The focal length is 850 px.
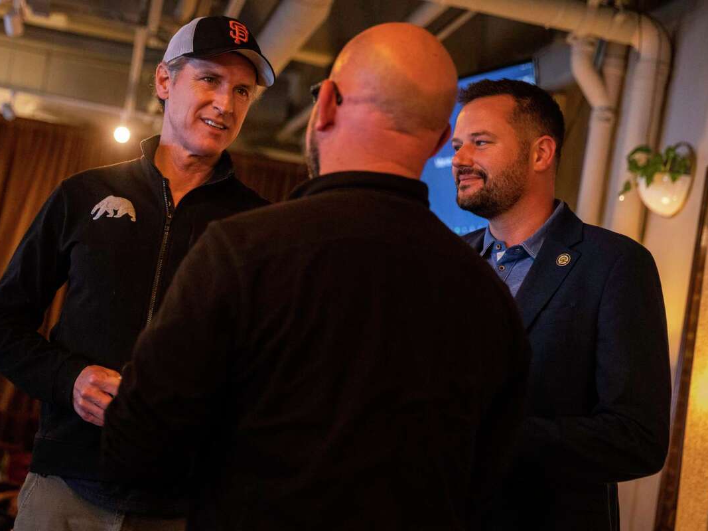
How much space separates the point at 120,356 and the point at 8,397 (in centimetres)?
650

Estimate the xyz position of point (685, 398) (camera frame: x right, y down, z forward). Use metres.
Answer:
(1.46, 0.59, 3.77)

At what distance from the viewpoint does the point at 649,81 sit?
454 centimetres

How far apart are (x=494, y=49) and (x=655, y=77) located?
206cm

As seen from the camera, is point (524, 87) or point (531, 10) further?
point (531, 10)

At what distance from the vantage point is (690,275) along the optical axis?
403cm

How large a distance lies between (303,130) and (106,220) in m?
7.64

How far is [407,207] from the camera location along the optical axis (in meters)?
1.12

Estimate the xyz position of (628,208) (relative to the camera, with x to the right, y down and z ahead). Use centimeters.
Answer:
(147, -31, 460)

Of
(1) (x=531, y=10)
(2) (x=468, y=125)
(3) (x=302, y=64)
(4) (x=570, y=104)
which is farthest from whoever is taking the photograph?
(3) (x=302, y=64)

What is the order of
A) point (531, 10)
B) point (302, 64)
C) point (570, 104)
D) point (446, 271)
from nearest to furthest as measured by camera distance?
point (446, 271), point (531, 10), point (570, 104), point (302, 64)

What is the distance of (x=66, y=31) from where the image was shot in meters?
7.86

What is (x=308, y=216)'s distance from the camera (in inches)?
42.0

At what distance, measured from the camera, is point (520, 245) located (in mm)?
1933

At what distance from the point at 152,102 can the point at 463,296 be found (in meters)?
7.83

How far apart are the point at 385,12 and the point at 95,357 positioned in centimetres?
512

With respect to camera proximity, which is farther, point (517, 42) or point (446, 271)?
point (517, 42)

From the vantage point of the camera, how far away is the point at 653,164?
4256 mm

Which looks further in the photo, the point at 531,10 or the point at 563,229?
the point at 531,10

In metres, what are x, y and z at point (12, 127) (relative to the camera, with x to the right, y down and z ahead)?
(-3.15, -1.27, 7.79)

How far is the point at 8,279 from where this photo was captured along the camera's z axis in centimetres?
172

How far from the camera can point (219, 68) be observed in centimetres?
185

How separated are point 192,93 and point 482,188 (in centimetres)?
69
